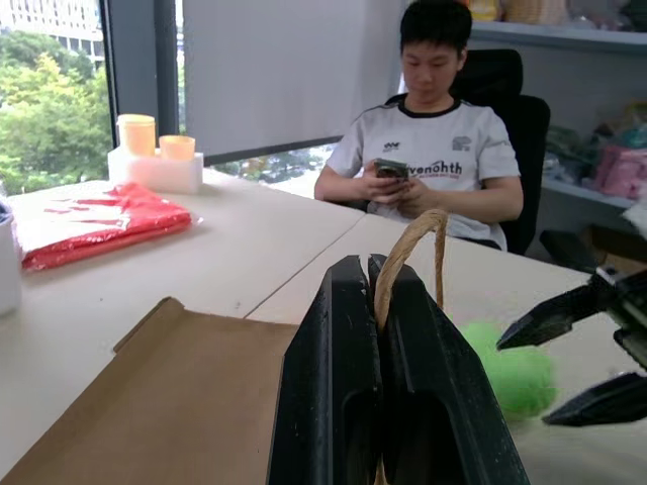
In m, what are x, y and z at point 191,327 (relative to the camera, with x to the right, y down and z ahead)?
(-0.119, 0.076, 0.357)

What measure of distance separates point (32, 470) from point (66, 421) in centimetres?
3.1

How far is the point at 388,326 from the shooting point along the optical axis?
0.217ft

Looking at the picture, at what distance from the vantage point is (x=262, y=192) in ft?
2.52

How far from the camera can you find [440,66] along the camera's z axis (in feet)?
3.42

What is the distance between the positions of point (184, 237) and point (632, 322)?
48.5cm

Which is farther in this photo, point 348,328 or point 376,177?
point 376,177

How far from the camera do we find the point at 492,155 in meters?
1.07

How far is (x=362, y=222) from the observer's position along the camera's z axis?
687 millimetres

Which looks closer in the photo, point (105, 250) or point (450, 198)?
point (105, 250)

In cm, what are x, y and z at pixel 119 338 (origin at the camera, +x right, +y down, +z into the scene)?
(-17.5, 8.2, 34.0)

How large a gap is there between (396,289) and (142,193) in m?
0.61

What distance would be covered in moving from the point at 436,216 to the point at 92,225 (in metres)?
0.49

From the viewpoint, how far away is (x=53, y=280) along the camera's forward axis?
41.1 cm

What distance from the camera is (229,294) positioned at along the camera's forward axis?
43.2 centimetres

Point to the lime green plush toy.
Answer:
(516,369)

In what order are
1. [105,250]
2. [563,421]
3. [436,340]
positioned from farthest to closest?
[105,250] → [563,421] → [436,340]

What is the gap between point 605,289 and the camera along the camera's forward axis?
0.24 metres
